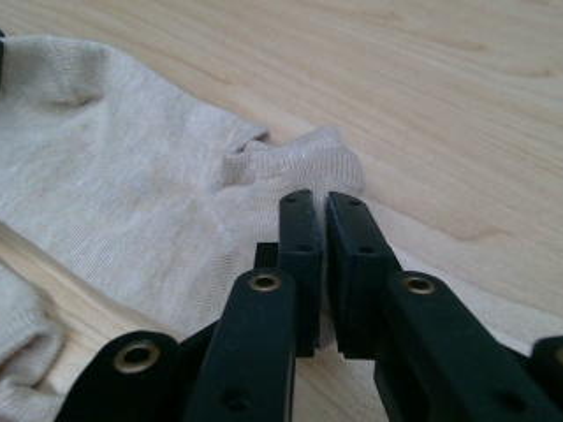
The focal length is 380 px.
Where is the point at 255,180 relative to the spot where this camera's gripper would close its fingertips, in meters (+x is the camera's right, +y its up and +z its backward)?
(-0.019, 0.017, -0.015)

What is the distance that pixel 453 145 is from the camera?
0.514 feet

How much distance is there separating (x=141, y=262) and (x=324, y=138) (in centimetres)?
6.7

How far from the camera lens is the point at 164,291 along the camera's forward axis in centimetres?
10.6

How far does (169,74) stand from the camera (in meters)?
0.190

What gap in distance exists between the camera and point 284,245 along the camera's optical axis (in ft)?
0.259

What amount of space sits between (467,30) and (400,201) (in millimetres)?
119

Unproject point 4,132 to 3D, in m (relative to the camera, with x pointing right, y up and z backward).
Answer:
(-0.109, 0.031, -0.151)

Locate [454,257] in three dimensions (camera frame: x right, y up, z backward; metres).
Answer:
(0.059, -0.016, -0.130)

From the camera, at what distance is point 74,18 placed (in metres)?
0.223

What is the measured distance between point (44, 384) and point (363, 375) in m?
0.095

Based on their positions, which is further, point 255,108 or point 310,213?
point 255,108

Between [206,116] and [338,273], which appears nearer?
[338,273]

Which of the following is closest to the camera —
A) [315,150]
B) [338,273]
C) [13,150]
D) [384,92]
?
[338,273]

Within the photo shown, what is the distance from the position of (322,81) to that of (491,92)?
77mm

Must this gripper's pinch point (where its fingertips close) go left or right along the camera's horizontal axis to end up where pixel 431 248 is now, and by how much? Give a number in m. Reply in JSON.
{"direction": "right", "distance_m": 0.042}

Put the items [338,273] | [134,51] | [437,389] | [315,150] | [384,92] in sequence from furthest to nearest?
1. [134,51]
2. [384,92]
3. [315,150]
4. [338,273]
5. [437,389]

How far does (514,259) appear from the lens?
0.128m

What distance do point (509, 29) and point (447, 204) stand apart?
0.403 ft

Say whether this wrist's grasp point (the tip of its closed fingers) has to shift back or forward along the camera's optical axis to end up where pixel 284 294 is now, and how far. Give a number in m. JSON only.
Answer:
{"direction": "back", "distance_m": 0.045}

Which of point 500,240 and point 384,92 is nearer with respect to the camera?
point 500,240

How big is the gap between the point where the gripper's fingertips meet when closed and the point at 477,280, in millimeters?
58

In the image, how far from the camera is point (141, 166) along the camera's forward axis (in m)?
0.141

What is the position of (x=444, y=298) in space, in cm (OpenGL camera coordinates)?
(2.8, -1.5, -6.6)

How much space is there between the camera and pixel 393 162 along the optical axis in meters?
0.153

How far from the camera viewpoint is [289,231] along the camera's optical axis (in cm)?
8.4

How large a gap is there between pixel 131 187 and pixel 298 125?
7.4 centimetres
